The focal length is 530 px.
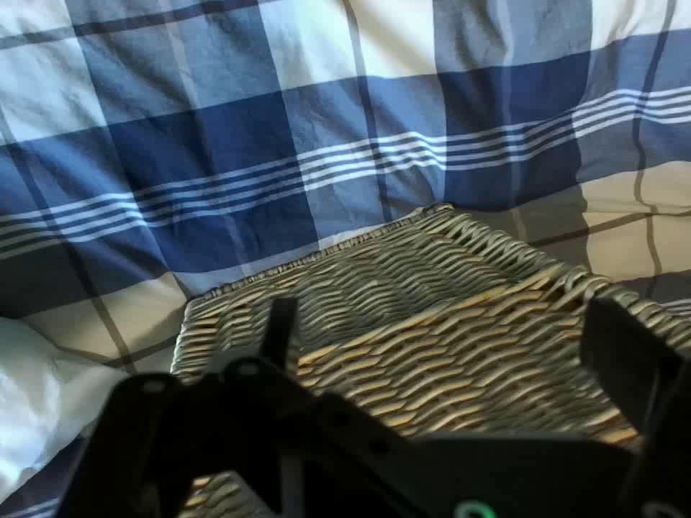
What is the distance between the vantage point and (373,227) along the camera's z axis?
54.1 centimetres

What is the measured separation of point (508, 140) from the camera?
522 mm

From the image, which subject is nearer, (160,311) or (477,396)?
(477,396)

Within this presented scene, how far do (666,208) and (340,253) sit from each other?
0.367 m

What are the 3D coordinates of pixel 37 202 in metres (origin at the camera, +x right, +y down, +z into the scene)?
(-0.271, -0.050, 0.460)

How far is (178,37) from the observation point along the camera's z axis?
441 millimetres

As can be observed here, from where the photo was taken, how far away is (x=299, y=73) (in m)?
0.466

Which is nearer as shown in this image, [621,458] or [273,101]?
[621,458]

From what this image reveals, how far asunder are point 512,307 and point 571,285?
0.142 ft

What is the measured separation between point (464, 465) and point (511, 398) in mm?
223

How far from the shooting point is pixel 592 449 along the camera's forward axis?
9.4cm

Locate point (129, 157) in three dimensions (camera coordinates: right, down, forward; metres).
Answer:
(-0.191, -0.090, 0.465)

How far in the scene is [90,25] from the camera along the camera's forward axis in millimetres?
428

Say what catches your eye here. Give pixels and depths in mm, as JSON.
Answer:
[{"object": "basket wall", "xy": [378, 295], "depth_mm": 432}]

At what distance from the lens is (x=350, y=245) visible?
0.536 metres

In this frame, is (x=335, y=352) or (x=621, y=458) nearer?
(x=621, y=458)

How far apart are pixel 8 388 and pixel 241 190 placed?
26.0 cm

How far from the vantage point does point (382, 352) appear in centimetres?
35.9
